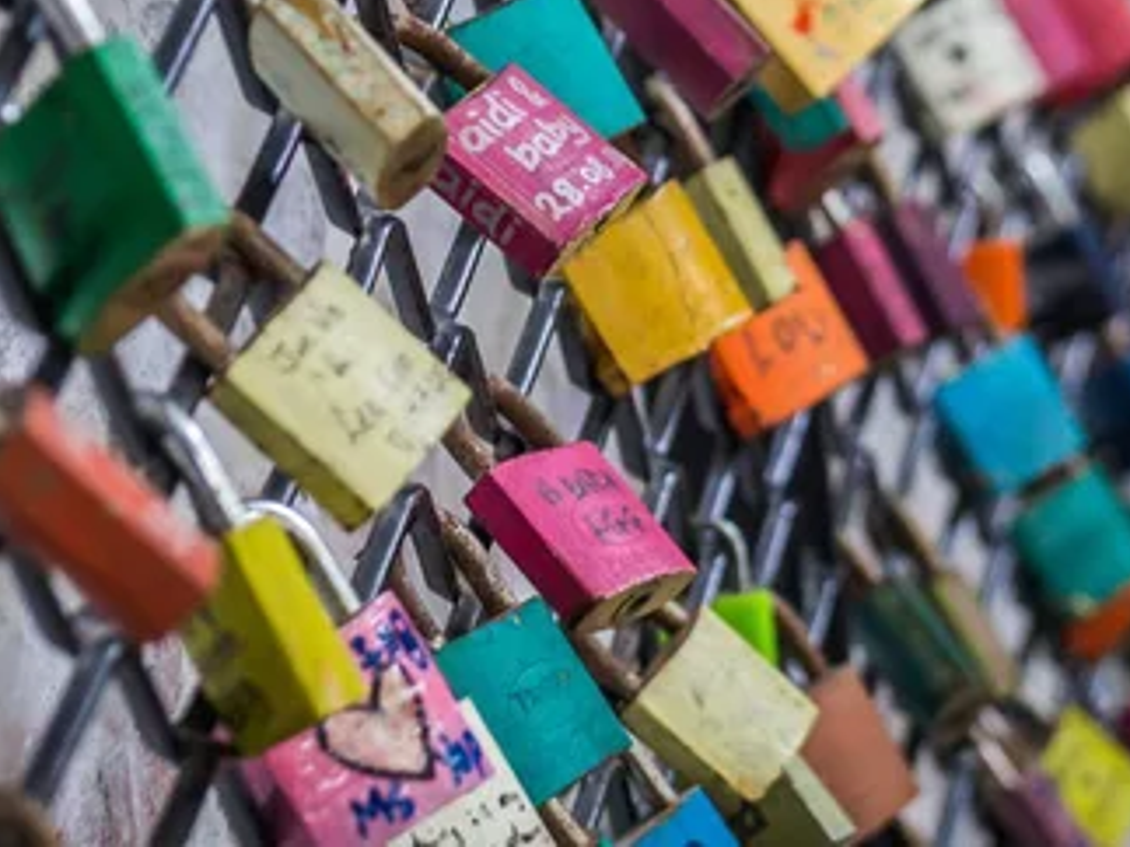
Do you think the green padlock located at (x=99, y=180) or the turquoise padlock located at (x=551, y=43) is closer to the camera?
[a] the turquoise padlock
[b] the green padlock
[b]
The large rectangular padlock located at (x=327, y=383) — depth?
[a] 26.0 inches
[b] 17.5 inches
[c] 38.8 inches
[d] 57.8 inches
[a]
